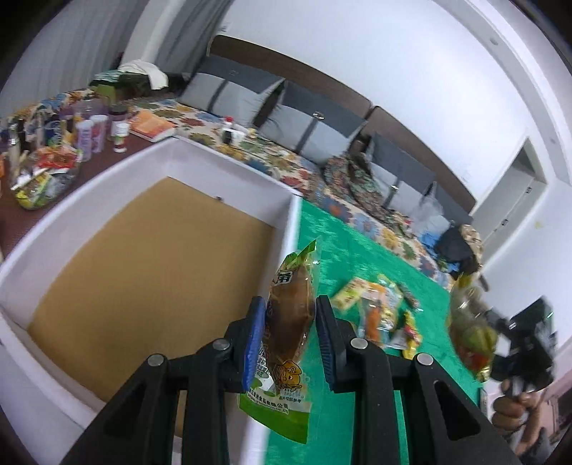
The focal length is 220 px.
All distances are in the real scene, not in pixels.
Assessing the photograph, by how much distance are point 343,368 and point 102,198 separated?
14.16 inches

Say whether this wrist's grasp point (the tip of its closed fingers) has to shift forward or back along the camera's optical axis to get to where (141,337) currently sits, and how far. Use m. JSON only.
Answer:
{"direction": "forward", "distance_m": 0.082}

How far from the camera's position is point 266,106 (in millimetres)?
1205

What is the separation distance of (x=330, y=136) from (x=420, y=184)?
73.2 cm

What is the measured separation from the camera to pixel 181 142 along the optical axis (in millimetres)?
392

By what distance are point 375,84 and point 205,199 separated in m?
1.461

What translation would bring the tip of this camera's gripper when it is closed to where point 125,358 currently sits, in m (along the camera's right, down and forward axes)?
(-0.194, 0.099, 0.051)

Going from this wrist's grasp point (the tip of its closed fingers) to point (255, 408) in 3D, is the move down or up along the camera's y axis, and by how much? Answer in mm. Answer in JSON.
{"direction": "down", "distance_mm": 47}

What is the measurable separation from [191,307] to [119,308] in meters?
0.106

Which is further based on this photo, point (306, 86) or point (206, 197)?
point (306, 86)

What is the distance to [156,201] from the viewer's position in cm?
37.4

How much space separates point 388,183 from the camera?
1303mm

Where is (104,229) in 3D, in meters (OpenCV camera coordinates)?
(-0.308, -0.027, 0.271)

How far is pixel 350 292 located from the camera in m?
0.437

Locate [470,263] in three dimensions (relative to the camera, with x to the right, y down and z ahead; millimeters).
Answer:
(1352, 134, 1223)

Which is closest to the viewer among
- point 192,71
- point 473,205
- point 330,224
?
point 330,224

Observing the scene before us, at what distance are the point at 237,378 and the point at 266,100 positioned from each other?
149.0 cm

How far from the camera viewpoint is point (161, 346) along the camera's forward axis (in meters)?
0.220

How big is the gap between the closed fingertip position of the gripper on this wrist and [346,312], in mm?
329

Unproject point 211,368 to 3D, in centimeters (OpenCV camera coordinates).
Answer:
(-2.6, 4.0, 6.1)

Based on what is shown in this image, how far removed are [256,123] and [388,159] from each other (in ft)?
2.912

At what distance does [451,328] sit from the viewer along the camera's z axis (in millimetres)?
213

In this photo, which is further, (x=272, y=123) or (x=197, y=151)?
(x=272, y=123)

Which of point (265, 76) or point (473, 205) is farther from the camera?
point (473, 205)

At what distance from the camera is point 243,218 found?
0.477 meters

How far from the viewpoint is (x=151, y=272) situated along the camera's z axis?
28.1cm

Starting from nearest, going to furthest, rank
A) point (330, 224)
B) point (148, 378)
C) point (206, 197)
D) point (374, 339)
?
point (148, 378)
point (374, 339)
point (206, 197)
point (330, 224)
